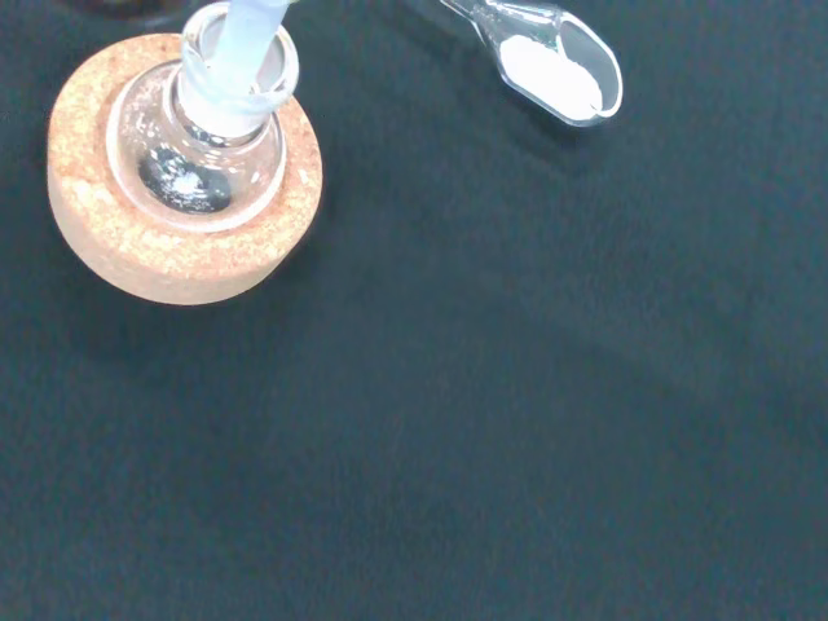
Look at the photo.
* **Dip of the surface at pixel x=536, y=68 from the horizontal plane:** 25 deg
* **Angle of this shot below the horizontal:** 61 deg
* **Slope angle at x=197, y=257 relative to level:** 3 deg
